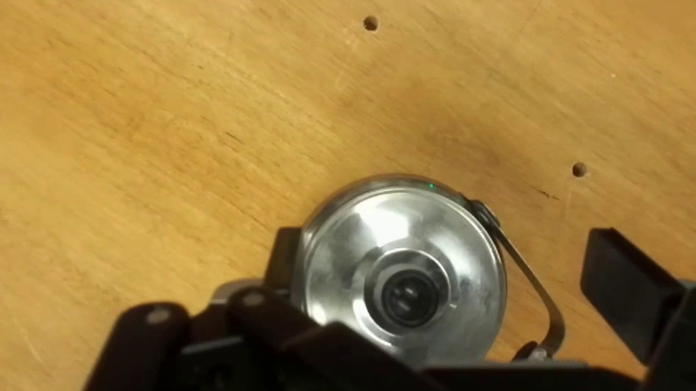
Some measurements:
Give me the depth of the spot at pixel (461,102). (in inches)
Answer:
It's 13in away.
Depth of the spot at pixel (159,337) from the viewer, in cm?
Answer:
It's 10cm away.
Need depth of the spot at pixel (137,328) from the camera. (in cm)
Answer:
Somewhere near 10cm.
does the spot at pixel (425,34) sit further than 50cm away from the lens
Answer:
Nope
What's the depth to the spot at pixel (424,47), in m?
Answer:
Looks like 0.33m.
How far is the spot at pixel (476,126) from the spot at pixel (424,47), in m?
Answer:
Somewhere around 0.06m.
